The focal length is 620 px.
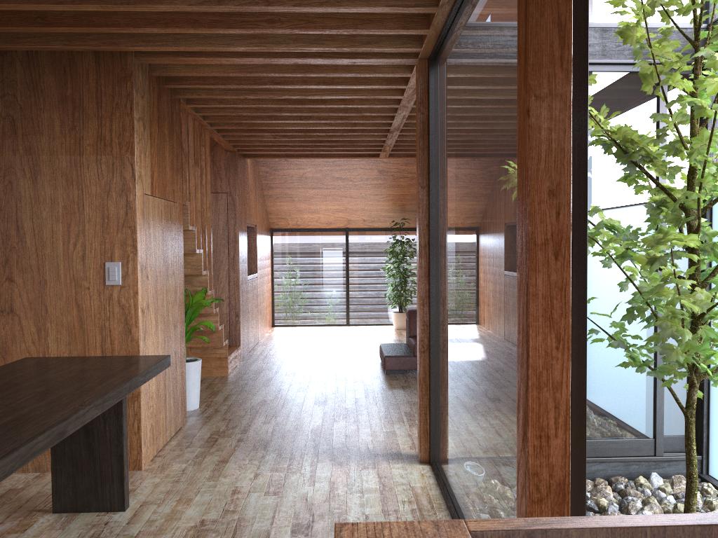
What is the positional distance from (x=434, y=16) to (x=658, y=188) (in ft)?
4.14

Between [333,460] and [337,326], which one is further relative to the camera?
[337,326]

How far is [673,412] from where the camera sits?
369cm

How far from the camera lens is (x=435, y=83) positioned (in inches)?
134

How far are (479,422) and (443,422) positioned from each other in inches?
34.9

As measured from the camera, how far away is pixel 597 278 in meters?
3.59

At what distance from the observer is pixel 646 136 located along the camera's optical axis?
8.76 feet

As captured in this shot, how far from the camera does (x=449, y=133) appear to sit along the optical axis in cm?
296

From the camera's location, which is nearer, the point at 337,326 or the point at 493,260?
the point at 493,260

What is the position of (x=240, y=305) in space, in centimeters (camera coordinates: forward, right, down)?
(685, -141, 37)

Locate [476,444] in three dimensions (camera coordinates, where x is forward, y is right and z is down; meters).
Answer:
(2.42, 0.42, 0.67)

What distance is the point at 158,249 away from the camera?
3.81 metres

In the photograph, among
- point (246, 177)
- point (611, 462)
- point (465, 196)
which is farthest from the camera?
point (246, 177)

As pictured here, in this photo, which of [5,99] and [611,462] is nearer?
[5,99]

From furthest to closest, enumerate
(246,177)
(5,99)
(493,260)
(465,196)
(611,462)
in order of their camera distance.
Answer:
(246,177) > (611,462) > (5,99) > (465,196) > (493,260)

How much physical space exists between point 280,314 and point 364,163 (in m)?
2.90

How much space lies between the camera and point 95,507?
9.61 ft

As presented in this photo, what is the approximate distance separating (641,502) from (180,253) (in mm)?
3245

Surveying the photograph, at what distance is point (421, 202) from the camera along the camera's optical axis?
3522 millimetres

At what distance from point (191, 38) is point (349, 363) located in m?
4.14

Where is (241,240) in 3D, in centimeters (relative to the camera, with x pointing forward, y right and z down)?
(694, -143, -36)

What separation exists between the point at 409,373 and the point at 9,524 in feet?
12.8

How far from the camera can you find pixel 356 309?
9.90 meters
